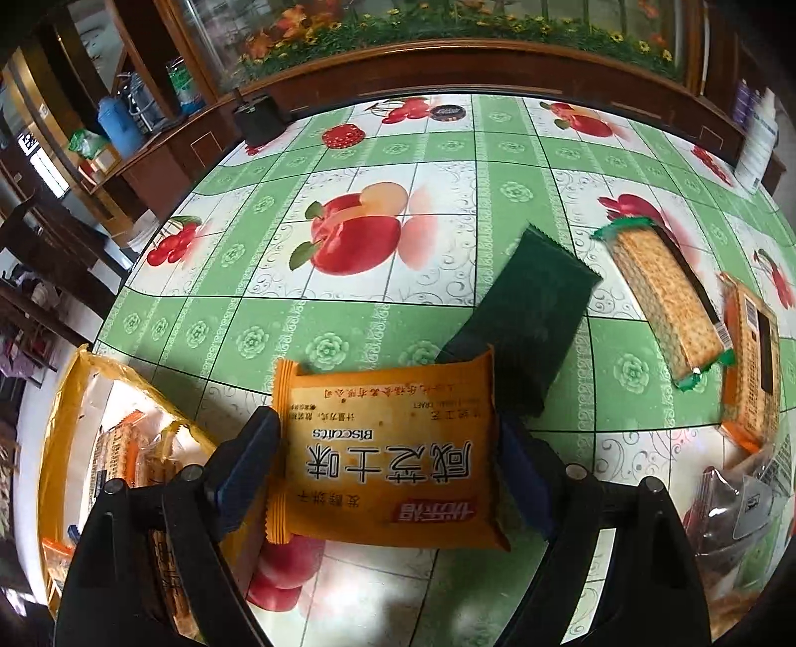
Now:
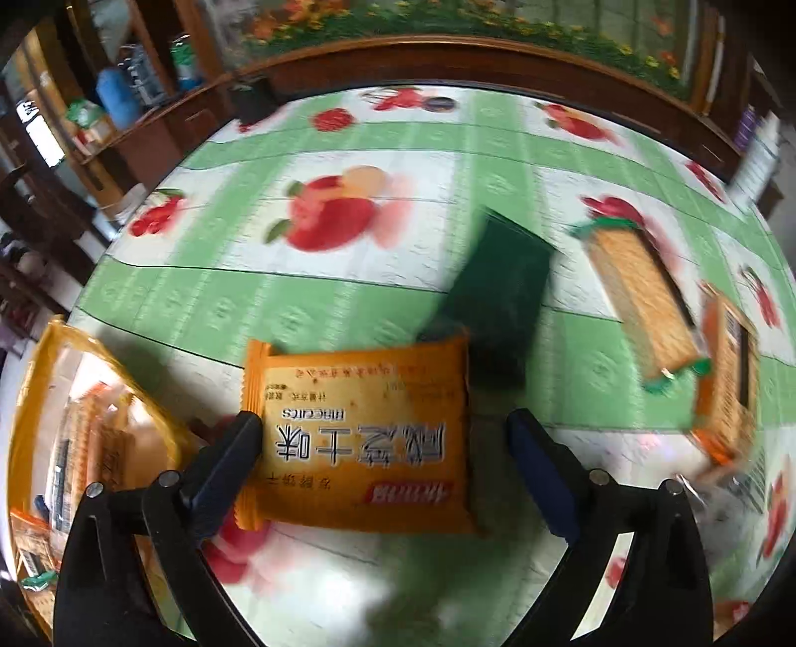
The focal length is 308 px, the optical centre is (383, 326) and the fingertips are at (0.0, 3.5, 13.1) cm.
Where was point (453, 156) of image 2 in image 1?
[469, 165]
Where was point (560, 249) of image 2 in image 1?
[583, 253]
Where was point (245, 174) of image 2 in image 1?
[260, 197]
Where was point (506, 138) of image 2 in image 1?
[517, 142]
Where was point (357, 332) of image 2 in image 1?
[393, 354]
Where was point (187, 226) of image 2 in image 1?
[207, 253]
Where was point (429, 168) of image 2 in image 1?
[447, 180]
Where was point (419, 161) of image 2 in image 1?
[436, 173]
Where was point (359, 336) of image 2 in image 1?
[394, 358]
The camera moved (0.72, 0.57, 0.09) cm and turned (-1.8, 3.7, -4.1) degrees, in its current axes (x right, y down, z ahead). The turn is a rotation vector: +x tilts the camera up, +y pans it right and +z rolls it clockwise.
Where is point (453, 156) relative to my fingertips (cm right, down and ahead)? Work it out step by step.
Same point in image 1: (469, 165)
Lens distortion: too large to triangulate
Estimated depth ≈ 20.1 cm
Right of the camera ≈ 5.3 cm
Down from the camera ≈ -12.8 cm
Offset = (right, down, depth) − fingertips = (5.3, -12.8, 20.1) − (0.0, 3.5, 13.1) = (5.3, -16.3, 7.0) cm
Between the fingers? no
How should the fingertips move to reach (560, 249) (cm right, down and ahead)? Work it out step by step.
Same point in image 1: (583, 253)
Lens distortion: too large to triangulate
Estimated depth ≈ 15.0 cm
Right of the camera ≈ 10.1 cm
Down from the camera ≈ -4.4 cm
Offset = (right, down, depth) − fingertips = (10.1, -4.4, 15.0) − (0.0, 3.5, 13.1) = (10.1, -7.9, 1.9) cm
Between the fingers? no
